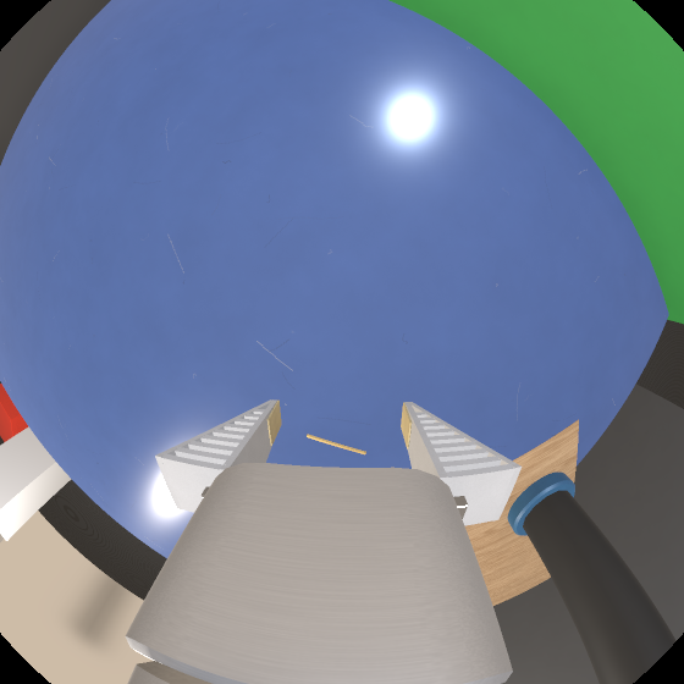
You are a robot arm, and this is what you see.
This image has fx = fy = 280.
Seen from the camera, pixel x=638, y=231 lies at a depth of 6.3 inches.
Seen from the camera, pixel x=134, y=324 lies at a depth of 7.6 inches.
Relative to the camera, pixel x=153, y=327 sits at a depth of 7.7 inches.
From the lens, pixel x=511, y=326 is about 7.5 inches away.
